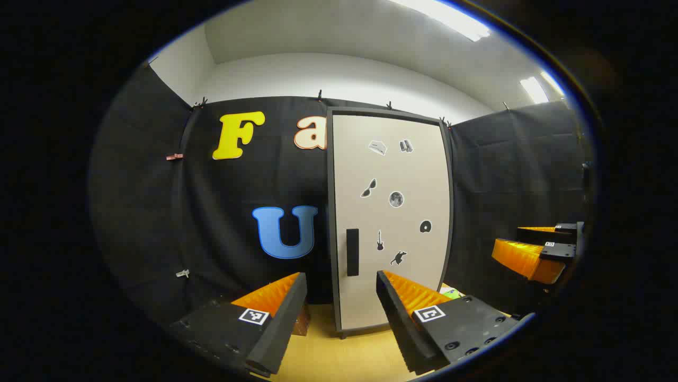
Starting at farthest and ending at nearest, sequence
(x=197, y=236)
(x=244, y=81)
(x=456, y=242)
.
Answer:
(x=456, y=242) → (x=244, y=81) → (x=197, y=236)

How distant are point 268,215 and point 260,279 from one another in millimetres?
430

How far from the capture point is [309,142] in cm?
87.5

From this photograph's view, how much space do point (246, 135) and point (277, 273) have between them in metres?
0.885

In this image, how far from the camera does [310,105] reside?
0.898 meters

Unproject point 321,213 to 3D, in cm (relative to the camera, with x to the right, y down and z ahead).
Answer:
(-7.7, 11.4, 86.3)

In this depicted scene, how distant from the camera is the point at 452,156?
1177mm

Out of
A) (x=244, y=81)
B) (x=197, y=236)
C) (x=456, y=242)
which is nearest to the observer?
(x=197, y=236)

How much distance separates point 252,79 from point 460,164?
1.794 meters

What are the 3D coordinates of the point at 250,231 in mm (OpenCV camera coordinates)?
(-447, 219, 782)

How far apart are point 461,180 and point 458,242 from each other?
582 millimetres

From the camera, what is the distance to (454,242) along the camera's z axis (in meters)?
1.110

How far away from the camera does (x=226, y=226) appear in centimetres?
74.1

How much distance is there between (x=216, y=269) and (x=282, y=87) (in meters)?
1.358

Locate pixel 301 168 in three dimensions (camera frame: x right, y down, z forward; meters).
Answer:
(-0.186, -0.147, 0.859)

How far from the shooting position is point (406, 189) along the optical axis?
0.425 m

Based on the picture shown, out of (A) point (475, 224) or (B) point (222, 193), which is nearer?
(B) point (222, 193)

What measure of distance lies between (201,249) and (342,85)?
1.511 meters

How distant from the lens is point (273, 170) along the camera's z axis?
827 millimetres

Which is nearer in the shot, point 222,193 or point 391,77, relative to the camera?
point 222,193

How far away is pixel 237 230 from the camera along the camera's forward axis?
76.0 centimetres

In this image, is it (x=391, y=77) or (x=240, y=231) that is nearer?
(x=240, y=231)

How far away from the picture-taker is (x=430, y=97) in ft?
3.927
